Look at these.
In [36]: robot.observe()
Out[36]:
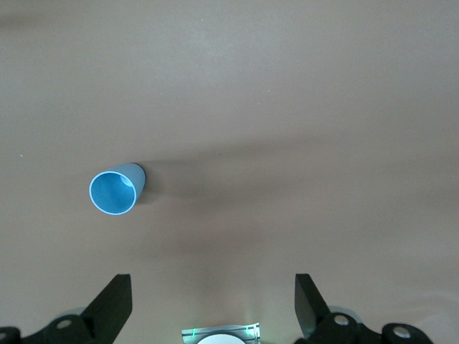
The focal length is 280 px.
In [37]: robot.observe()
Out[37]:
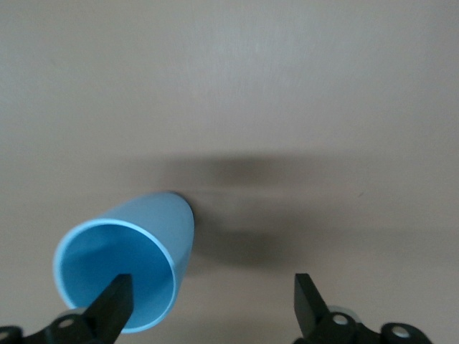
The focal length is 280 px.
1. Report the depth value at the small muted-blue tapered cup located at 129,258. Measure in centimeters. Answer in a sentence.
The depth is 24 centimetres.
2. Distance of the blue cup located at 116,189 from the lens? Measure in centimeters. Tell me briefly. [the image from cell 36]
Around 54 centimetres.
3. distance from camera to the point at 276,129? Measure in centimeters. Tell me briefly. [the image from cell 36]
55 centimetres or so.
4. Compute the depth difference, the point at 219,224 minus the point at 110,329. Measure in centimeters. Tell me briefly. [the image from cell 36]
by 48 centimetres
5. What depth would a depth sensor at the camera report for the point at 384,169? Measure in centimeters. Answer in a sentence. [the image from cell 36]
I'd say 58 centimetres.
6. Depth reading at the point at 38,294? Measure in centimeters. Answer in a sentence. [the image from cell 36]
It's 65 centimetres away.
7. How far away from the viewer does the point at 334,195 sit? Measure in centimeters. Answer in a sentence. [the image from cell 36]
It's 59 centimetres away.
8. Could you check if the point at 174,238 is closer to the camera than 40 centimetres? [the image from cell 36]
no
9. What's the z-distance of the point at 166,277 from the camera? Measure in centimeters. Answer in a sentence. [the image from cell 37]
The point at 166,277 sits about 23 centimetres away.
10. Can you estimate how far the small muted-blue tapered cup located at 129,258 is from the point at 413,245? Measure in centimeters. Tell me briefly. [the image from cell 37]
Roughly 26 centimetres in a straight line.
